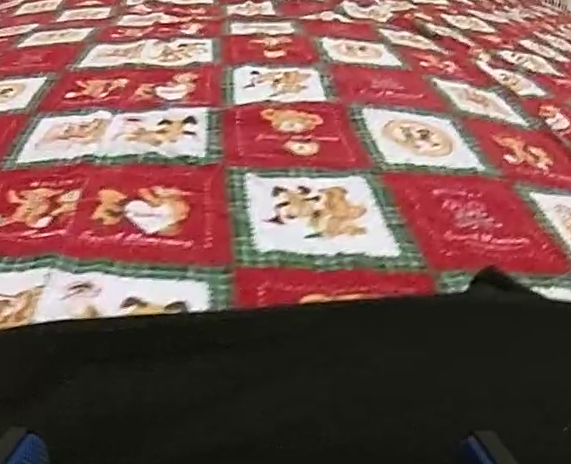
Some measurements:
Camera-to-pixel (411, 200) range? Tell me briefly.
Looks like 0.295 m.
Can you tell how far pixel (54, 240) is from the camera? Tell me briefly.
0.238 m, roughly.
Could you estimate how far pixel (291, 366) is from the camera? Tell me briefly.
Roughly 0.166 m from the viewpoint.
Camera-to-pixel (95, 397) range? Tell me briefly.
Its depth is about 0.150 m.
Pixel (52, 218) is how far from pixel (498, 336)? Tell me briefly.
Roughly 0.220 m.
So how far away from us is pixel (230, 47) in this picture? Tell me briefly.
It's roughly 0.500 m from the lens.
Which one is closer to the lens, pixel (498, 336) or pixel (52, 218), in this image? Tell me briefly.
The closer one is pixel (498, 336).
Pixel (291, 366) from pixel (54, 240), distance? Tell me briefly.
About 0.142 m.
